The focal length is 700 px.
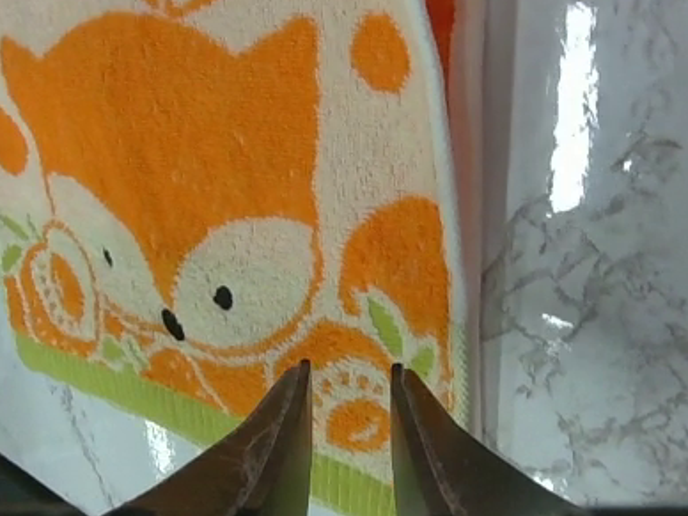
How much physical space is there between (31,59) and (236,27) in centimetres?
10.7

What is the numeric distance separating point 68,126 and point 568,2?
182mm

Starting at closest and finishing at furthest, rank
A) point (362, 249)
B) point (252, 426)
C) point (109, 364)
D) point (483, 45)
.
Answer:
point (252, 426), point (483, 45), point (362, 249), point (109, 364)

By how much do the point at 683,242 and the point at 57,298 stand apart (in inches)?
9.75

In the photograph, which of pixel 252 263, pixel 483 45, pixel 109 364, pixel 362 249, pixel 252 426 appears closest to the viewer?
pixel 252 426

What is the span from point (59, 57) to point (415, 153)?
14.4 centimetres

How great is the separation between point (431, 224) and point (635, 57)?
0.056 metres

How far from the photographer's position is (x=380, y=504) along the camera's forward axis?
0.205m

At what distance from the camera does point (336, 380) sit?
0.200 meters

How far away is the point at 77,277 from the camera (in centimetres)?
28.2

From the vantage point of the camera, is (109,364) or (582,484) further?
(109,364)

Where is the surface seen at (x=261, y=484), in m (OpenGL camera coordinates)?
(-0.010, -0.029, -0.087)

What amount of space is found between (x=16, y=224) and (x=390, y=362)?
196 millimetres

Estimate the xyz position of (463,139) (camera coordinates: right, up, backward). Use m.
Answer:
(0.027, 0.026, -0.156)

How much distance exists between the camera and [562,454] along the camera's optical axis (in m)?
0.167

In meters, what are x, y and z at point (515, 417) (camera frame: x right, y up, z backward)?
(0.043, -0.040, -0.172)

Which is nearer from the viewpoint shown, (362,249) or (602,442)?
(602,442)

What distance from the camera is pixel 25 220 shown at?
0.295 meters

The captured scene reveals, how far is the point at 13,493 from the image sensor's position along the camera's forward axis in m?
0.434

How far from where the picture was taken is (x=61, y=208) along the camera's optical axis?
0.898 ft

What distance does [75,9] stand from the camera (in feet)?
0.741

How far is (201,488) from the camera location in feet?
0.275

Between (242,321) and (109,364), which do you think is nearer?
(242,321)
